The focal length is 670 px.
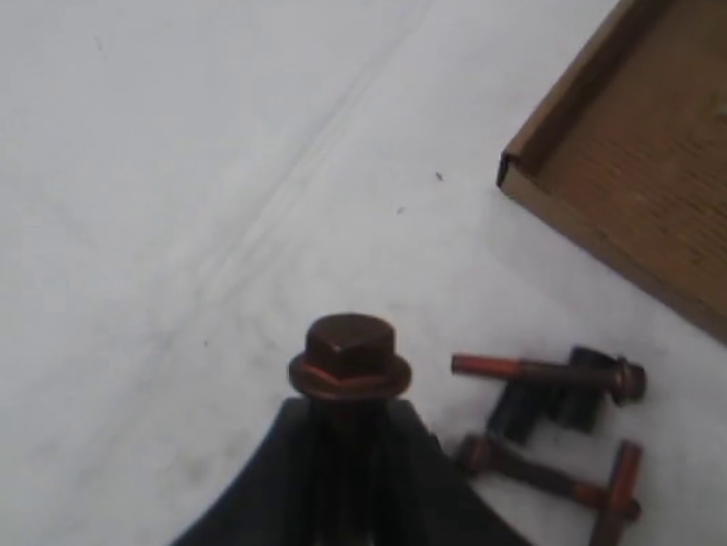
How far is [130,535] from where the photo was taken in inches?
11.83

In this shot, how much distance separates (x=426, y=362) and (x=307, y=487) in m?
0.216

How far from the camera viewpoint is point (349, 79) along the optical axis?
335 millimetres

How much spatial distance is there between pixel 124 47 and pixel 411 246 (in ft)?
0.615

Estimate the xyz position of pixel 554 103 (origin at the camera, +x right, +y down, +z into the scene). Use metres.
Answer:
(0.080, -0.072, 0.283)

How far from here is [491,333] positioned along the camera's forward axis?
11.90 inches

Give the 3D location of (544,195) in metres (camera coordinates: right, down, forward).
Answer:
(0.077, -0.033, 0.284)

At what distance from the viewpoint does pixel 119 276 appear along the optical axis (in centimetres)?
32.7

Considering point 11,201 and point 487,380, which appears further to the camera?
point 11,201

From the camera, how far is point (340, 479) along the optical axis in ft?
0.376

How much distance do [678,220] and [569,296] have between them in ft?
0.193

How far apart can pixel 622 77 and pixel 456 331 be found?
14.4cm

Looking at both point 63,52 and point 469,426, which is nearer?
point 469,426

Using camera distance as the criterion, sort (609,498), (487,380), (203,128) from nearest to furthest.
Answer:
1. (609,498)
2. (487,380)
3. (203,128)

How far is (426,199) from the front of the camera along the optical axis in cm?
31.8

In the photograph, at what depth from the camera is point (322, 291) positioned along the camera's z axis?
0.314m

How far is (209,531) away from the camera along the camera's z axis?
7.5cm

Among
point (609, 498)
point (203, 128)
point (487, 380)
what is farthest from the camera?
point (203, 128)

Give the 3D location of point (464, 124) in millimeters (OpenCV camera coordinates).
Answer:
(49, -72, 323)

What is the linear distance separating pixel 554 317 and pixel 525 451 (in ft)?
0.195

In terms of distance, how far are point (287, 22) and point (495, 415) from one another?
22.1 cm

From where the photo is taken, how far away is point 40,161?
1.129 ft
